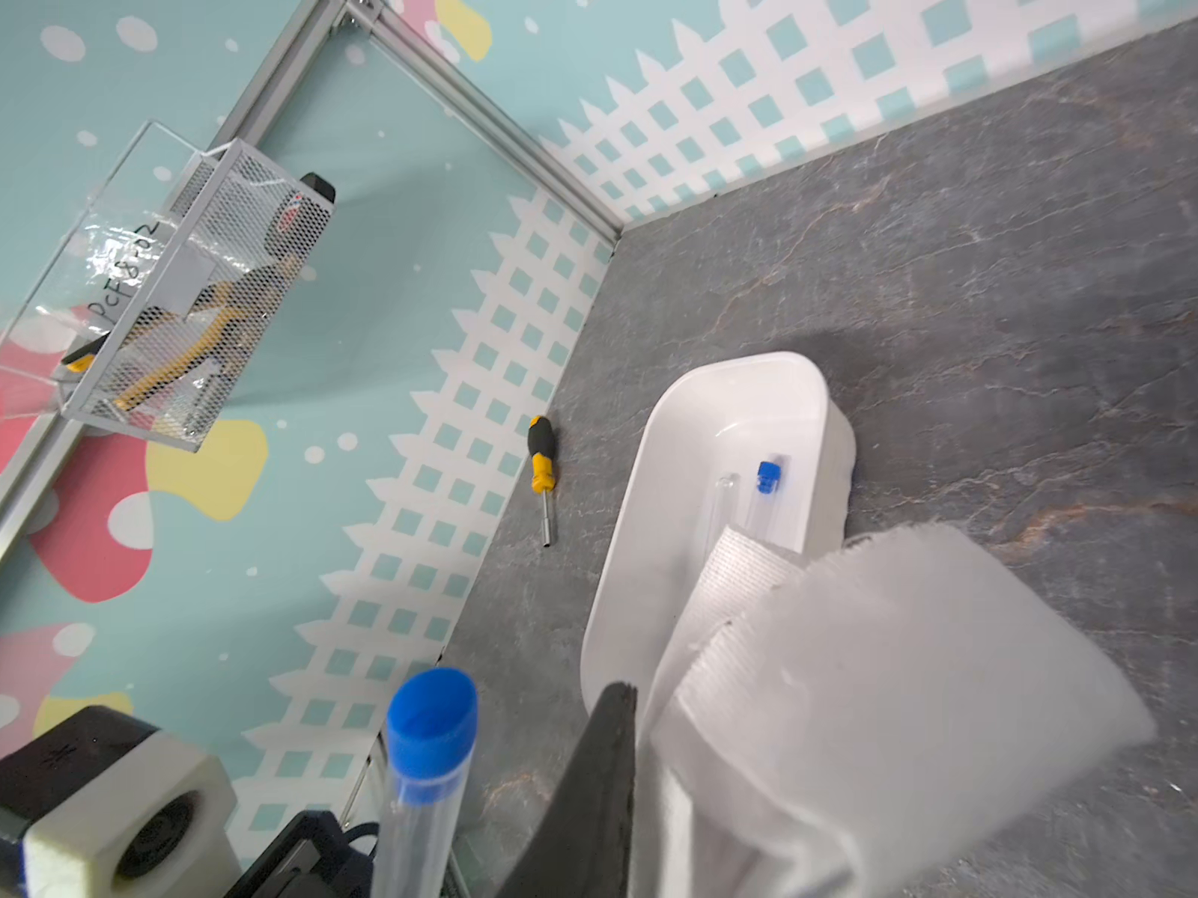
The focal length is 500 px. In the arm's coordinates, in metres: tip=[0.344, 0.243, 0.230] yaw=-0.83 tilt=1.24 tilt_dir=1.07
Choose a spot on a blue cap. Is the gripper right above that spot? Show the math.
Blue cap: pixel (433, 712)
Going straight down, the gripper lands at: (1013, 792)
Gap right in the image ≈ -0.030 m
Gap up in the image ≈ 0.000 m
Image right, in the arm's axes = (cos(yaw), sin(yaw)) = (cos(-0.83), sin(-0.83)) = (0.675, -0.738)
Image up, in the arm's axes = (-sin(yaw), cos(yaw)) = (0.738, 0.675)
Move = gap right × image right + gap up × image up = -0.030 × (0.675, -0.738) + 0.000 × (0.738, 0.675) = (-0.020, 0.022) m
Target = tip + move = (0.344, 0.243) + (-0.020, 0.022) = (0.324, 0.265) m
Length of the move = √((-0.020)² + 0.022²) = 0.030 m
Lined up (within 0.02 m)? 0.030 ≥ 0.02, so no
